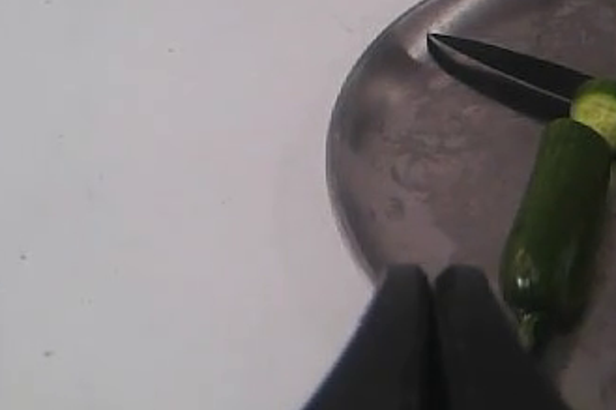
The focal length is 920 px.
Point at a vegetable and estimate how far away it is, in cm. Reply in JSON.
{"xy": [558, 218], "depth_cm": 29.2}
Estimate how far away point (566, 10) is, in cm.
40.7
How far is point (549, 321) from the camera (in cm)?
28.3
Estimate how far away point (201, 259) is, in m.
0.315
